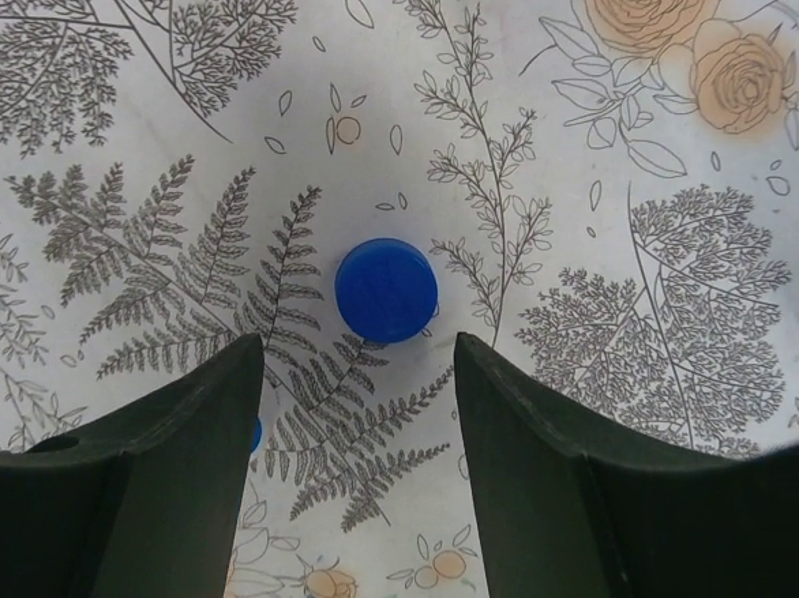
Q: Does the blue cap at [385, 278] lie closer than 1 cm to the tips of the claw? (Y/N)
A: N.
